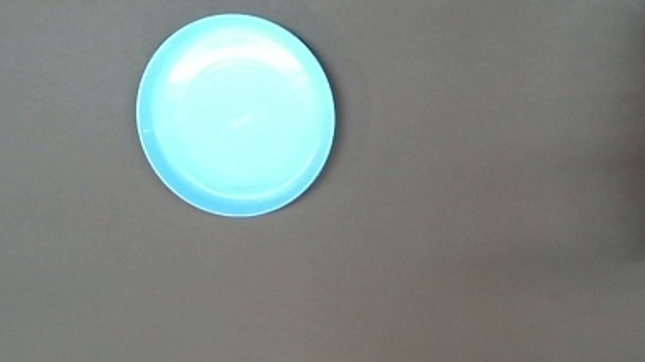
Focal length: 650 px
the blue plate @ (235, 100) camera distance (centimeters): 60.4
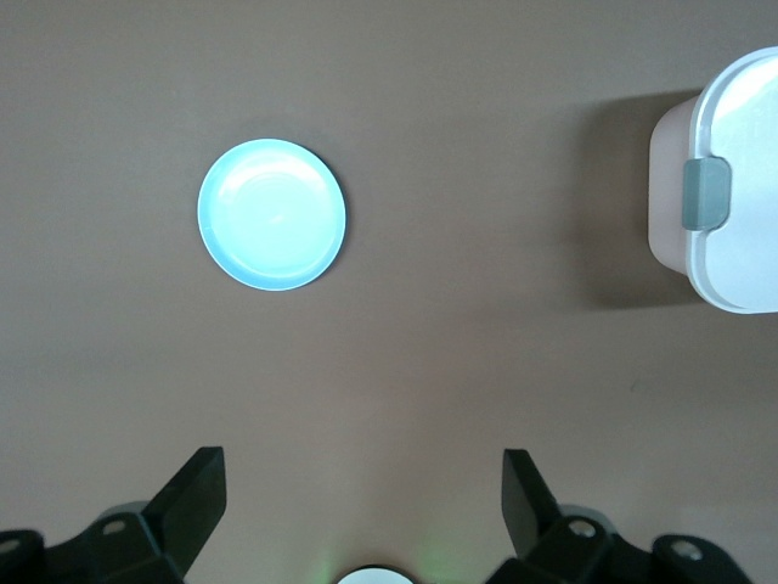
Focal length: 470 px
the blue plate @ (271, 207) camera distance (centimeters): 59.1
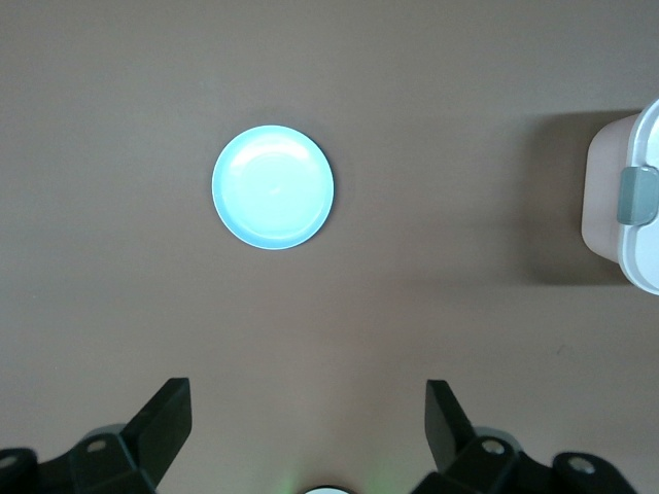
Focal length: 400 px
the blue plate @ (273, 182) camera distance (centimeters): 61.1
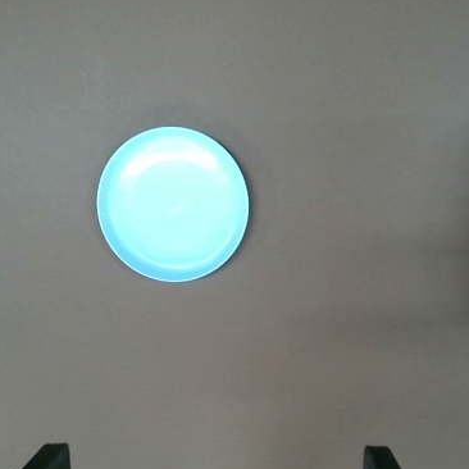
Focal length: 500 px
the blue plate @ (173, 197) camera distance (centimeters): 61.0
